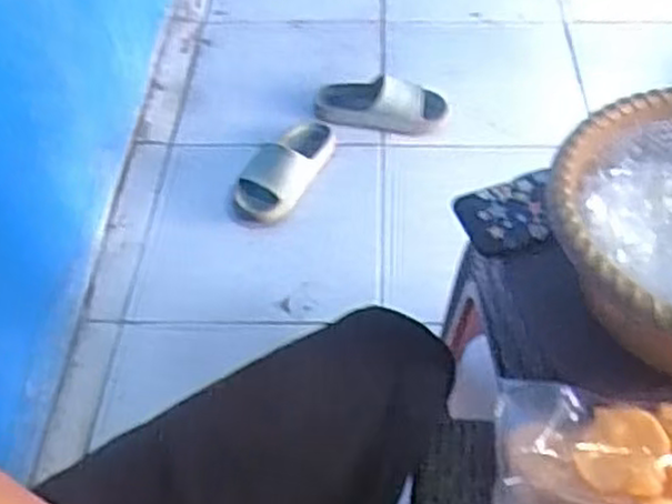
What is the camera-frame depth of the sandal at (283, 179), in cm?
139.6
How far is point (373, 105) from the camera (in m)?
1.483
